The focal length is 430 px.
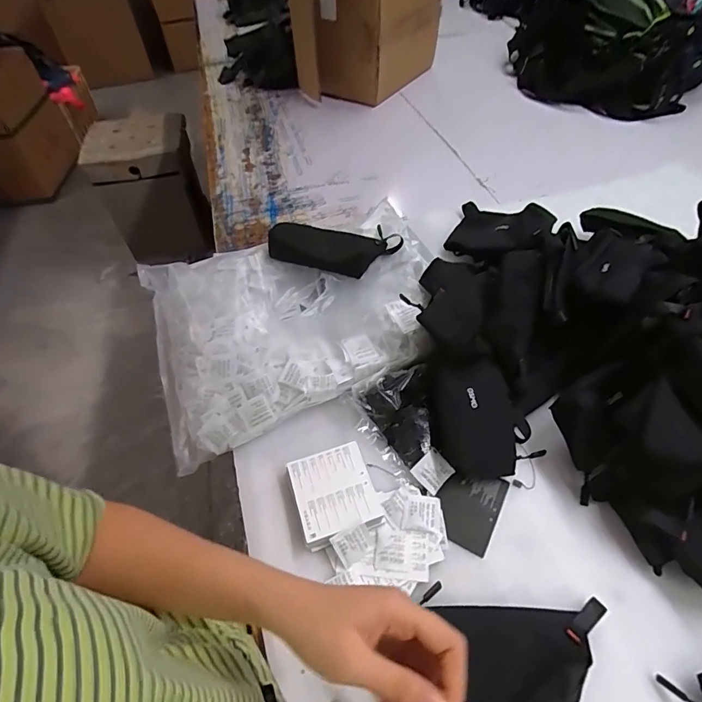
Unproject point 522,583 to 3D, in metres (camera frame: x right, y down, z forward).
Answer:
(0.180, 0.243, 0.451)

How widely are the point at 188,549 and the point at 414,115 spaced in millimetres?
1282

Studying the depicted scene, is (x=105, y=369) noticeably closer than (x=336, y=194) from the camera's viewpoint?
No

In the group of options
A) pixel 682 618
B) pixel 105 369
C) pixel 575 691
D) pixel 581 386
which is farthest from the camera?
pixel 105 369

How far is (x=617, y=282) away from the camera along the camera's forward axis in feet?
1.91

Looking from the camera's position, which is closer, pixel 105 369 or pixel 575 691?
pixel 575 691

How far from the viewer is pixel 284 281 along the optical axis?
696 millimetres

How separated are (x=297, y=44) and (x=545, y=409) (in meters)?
1.54

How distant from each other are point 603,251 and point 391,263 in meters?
0.33

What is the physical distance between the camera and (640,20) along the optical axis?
118.2cm

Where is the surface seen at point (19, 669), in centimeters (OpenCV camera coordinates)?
(-14.4, 13.8, 19.0)

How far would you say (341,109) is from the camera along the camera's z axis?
1.39 meters

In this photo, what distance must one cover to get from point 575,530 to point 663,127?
140.7 cm

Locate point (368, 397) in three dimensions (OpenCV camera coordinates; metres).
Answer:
(0.024, 0.063, 0.582)

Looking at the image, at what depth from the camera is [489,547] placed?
47.8 centimetres

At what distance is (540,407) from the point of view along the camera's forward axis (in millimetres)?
588

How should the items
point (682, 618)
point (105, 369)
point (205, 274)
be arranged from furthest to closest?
point (105, 369), point (205, 274), point (682, 618)

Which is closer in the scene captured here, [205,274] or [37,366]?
[205,274]

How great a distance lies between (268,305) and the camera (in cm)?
64.7

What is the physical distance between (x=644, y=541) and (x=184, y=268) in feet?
2.39

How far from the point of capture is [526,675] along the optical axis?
1.283 feet

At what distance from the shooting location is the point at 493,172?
143.9cm

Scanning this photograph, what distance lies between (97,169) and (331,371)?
1793mm
